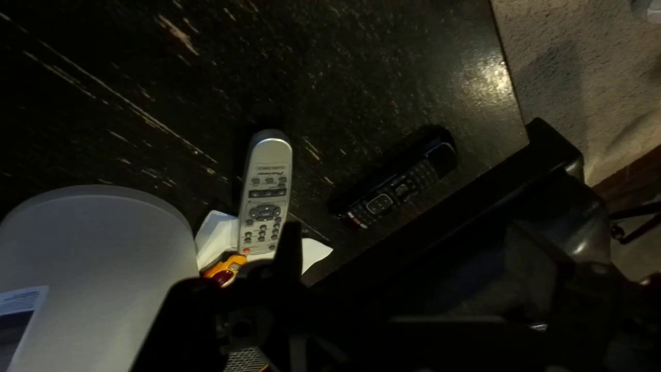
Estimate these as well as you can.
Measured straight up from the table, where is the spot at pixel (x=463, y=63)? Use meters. 0.000m
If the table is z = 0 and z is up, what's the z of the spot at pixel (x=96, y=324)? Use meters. 0.131m
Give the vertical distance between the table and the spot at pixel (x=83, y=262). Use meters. 0.082m
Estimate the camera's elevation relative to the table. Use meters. 0.271m
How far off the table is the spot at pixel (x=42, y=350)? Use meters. 0.147m
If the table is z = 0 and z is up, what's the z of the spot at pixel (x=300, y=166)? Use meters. 0.000m
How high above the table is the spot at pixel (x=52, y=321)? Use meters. 0.129m
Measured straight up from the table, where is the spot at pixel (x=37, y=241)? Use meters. 0.057m
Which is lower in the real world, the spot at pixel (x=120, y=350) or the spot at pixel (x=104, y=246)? the spot at pixel (x=104, y=246)
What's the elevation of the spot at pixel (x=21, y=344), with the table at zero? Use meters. 0.142m
